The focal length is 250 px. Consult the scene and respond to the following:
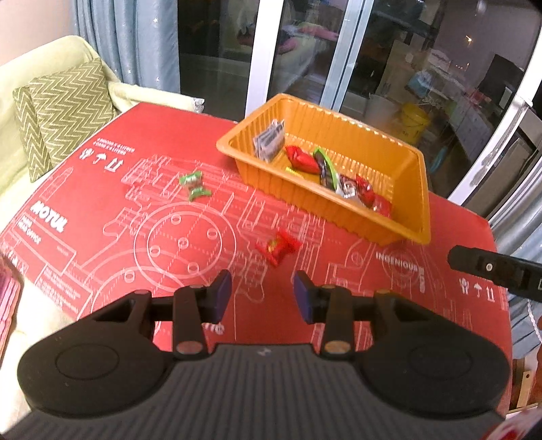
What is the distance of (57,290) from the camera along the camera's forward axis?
19.9 centimetres

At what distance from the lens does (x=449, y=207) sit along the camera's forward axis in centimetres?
38.3

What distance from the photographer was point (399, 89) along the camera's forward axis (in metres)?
0.86

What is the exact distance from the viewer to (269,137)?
1.142ft

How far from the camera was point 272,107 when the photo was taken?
37.6 cm

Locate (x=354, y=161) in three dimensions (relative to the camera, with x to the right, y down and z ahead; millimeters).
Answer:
(156, -92, 412)

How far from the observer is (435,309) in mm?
252

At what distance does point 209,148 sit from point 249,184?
3.97 inches

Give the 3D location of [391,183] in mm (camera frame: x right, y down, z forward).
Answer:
(218, -53, 393)

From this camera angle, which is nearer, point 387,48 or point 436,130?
point 387,48

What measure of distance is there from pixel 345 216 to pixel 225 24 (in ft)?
4.08

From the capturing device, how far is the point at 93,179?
0.30 m

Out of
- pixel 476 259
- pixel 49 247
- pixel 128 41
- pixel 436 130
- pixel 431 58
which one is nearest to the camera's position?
pixel 476 259

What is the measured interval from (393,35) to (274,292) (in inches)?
39.93

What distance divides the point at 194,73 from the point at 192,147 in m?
1.11

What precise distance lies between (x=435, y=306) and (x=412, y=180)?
0.19 meters

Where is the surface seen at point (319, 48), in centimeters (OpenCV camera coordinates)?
(22.5, -66.3, 83.9)

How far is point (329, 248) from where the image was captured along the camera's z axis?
11.57 inches

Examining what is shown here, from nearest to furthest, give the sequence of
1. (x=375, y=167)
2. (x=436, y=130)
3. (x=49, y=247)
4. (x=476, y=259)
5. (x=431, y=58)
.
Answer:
(x=476, y=259) < (x=49, y=247) < (x=375, y=167) < (x=431, y=58) < (x=436, y=130)

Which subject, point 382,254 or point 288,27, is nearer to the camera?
point 382,254

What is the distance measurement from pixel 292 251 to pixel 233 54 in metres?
1.24

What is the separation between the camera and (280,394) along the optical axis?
0.144ft

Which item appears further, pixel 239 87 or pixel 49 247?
pixel 239 87
